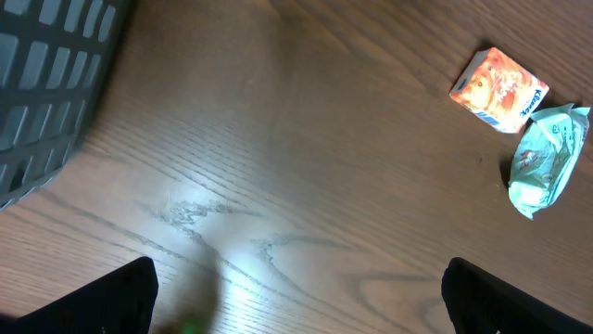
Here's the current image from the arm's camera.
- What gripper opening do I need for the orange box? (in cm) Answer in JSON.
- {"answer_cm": 7.4}
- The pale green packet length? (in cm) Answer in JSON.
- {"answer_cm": 12.0}
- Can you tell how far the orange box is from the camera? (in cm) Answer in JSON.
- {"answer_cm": 27.9}
